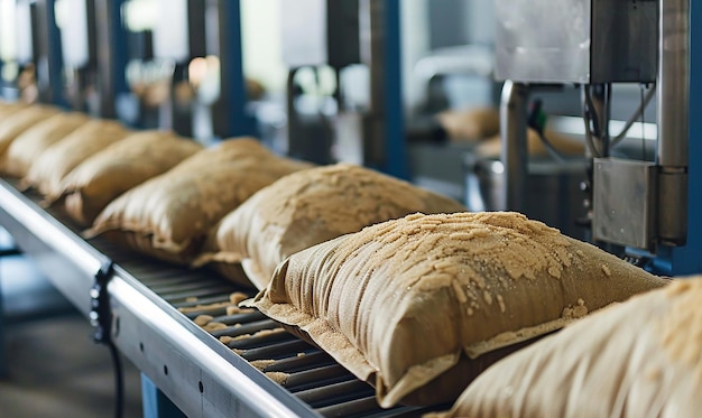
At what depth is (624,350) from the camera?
84cm

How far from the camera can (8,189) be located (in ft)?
10.0

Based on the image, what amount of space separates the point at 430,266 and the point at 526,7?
0.82m

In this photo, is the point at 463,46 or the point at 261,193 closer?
the point at 261,193

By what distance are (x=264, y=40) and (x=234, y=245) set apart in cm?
742

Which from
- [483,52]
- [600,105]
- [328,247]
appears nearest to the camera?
[328,247]

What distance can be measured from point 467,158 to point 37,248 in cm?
153

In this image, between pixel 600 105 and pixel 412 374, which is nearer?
pixel 412 374

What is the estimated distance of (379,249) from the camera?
1.23 metres

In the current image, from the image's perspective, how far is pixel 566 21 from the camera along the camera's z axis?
169 centimetres

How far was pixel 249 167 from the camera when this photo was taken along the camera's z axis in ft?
7.06

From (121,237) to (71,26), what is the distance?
11.0ft

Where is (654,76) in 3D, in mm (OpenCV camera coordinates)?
(526, -230, 1689)

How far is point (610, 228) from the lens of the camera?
1.65m

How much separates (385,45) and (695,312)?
1981 mm

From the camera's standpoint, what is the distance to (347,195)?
1728 millimetres

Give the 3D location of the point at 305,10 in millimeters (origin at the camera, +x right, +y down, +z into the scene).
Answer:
(-133, -581, 2852)

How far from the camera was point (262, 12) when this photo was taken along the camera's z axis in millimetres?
8992

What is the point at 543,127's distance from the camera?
2133mm

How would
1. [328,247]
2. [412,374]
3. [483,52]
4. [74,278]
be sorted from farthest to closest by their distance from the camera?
[483,52], [74,278], [328,247], [412,374]

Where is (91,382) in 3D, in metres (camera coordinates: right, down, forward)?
(-0.90, 0.60, 3.37)

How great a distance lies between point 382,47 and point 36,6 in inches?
164

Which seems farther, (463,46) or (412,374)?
(463,46)
